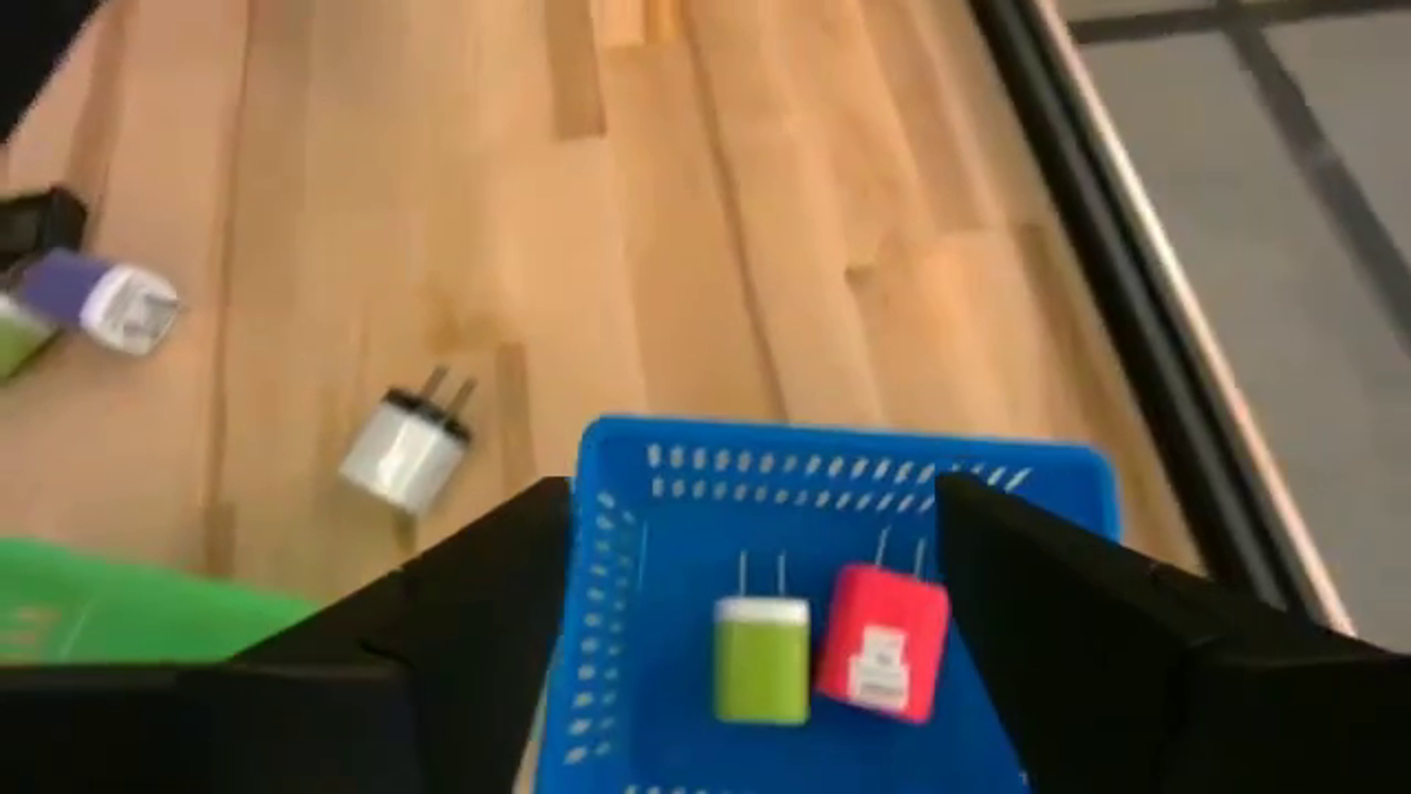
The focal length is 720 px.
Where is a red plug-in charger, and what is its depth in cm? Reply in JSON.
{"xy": [889, 616], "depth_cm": 21.3}
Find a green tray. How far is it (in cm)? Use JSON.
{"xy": [95, 609], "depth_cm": 21.8}
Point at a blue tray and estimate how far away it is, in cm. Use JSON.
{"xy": [693, 488], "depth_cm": 24.3}
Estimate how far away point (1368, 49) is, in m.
1.096
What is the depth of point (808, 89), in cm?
33.0
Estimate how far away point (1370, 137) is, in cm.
103.2
